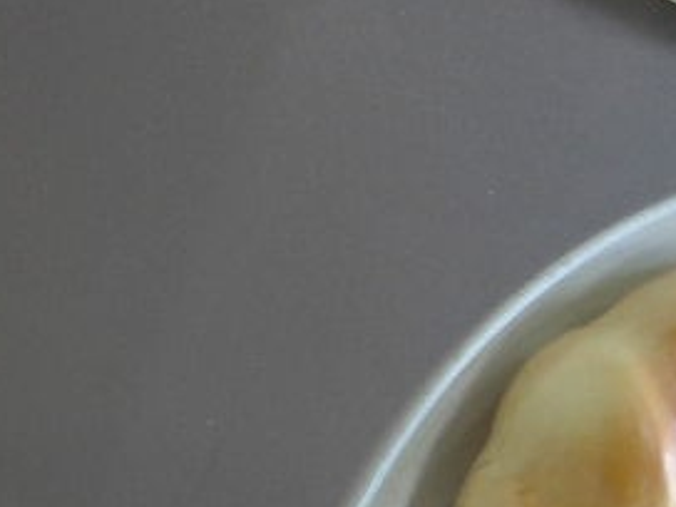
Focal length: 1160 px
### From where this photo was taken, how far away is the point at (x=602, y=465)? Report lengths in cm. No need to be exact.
16 cm

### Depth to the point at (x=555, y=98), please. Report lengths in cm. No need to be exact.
36 cm

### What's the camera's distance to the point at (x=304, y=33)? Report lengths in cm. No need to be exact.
33 cm

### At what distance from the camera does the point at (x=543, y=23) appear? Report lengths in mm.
362 mm

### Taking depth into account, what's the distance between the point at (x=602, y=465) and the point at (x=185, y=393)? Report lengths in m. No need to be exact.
0.16 m

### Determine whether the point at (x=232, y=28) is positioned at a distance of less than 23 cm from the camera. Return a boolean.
false

